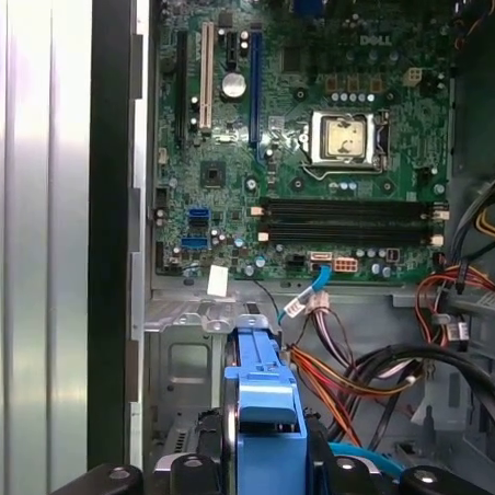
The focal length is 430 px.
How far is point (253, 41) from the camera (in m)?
0.35
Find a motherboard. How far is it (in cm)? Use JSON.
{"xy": [303, 159], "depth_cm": 36.2}
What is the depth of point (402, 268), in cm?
36.5
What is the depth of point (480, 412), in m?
0.31
